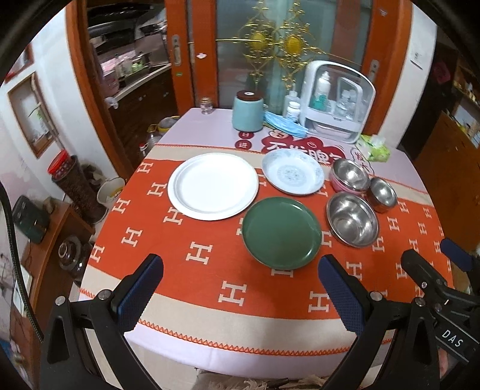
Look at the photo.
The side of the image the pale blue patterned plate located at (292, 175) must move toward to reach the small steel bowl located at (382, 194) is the right.
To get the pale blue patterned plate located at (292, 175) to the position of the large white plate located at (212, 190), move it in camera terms 217 mm to the left, 44 mm down and 35 mm back.
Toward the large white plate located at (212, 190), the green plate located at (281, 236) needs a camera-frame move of 158 mm to the left, 105 mm up and 75 mm forward.
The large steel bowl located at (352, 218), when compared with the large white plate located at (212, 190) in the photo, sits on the right.
